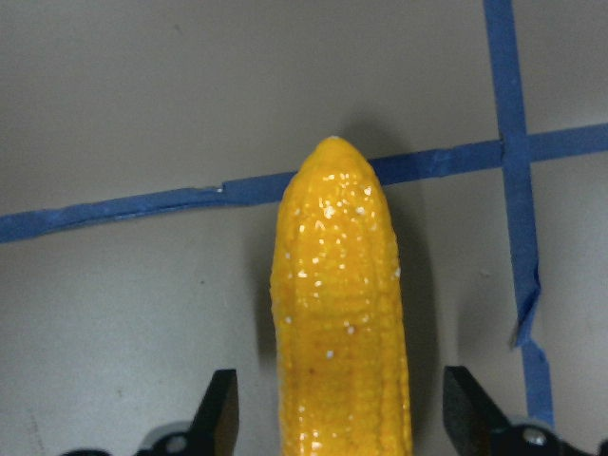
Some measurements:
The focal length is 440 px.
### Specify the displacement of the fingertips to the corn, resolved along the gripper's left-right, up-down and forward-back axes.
left by 3 mm; up by 45 mm; back by 22 mm

